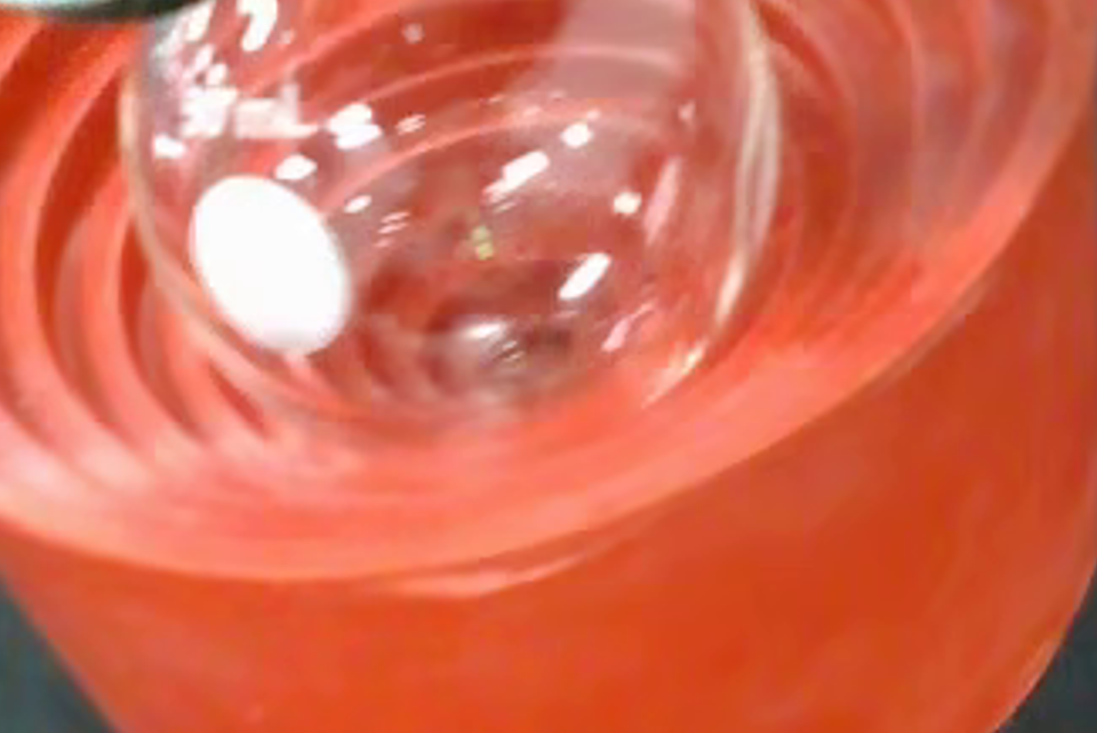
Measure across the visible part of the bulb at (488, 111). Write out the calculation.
Actual span ≈ 4.6 cm
Endpoints: (131, 170), (767, 66)
Span in the image = sqrt((767 - 131)^2 + (170 - 66)^2) = 644 px
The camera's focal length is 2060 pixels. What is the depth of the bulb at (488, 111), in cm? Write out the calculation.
Depth = focal length * actual span / span in the image = 2060 * 4.6 / 644 = 14.7 cm
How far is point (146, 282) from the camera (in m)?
0.162
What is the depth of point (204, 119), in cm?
14.7
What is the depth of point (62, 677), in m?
0.189
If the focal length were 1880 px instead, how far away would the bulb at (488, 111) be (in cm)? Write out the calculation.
Depth = focal length * actual span / span in the image = 1880 * 4.6 / 644 = 13.4 cm
